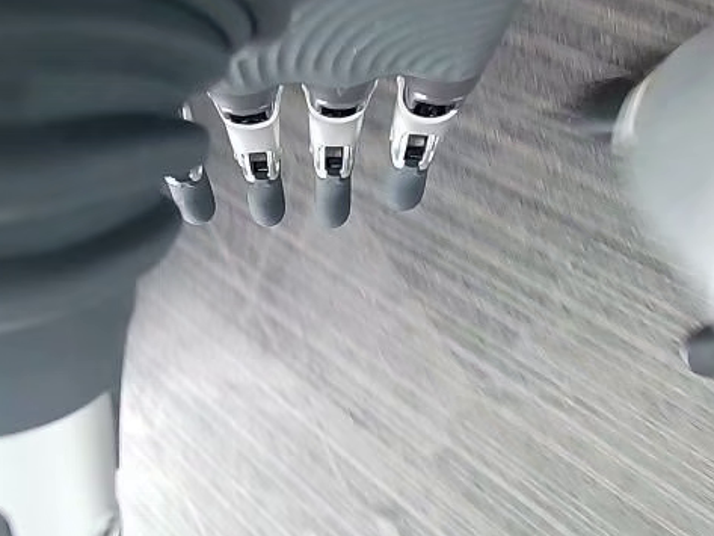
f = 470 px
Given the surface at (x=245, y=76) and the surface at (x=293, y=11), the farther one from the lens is the surface at (x=245, y=76).
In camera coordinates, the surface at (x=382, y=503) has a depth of 87.7 cm.
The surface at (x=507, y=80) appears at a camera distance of 58.6 cm.
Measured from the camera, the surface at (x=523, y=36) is 56.4 cm away.
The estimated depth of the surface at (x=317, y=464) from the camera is 93.6 cm.
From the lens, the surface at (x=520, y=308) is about 65.7 cm away.
